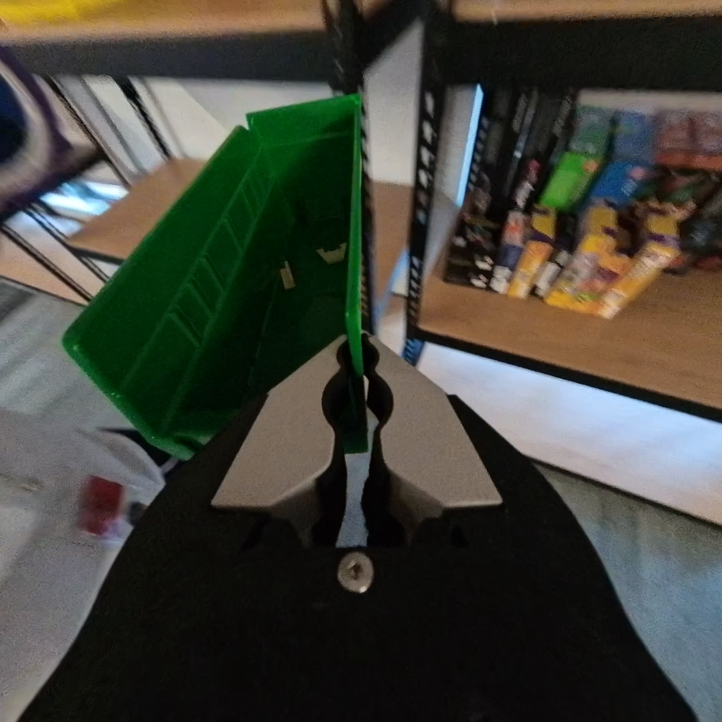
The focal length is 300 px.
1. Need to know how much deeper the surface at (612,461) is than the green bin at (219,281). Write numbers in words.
Eighty-six centimetres.
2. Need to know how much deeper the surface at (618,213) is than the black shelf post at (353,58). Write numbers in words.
Twenty-eight centimetres.
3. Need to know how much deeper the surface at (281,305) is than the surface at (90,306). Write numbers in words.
Fourteen centimetres.
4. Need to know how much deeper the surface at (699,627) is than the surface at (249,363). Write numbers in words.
Sixty-seven centimetres.
